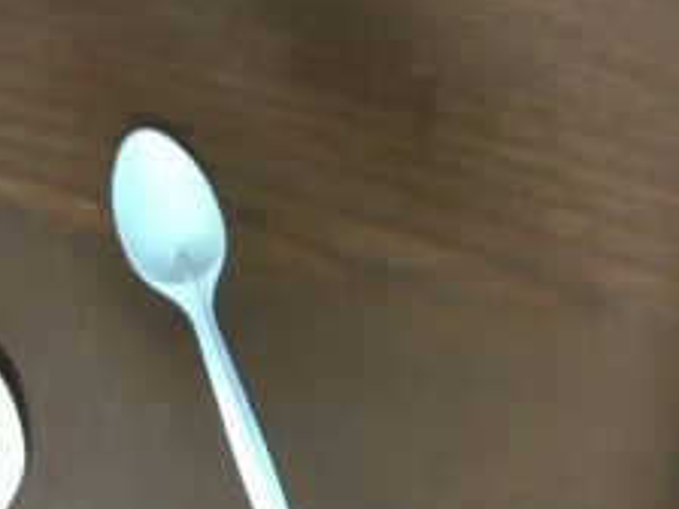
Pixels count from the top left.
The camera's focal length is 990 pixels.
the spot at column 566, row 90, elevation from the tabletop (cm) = 0
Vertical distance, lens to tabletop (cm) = 36
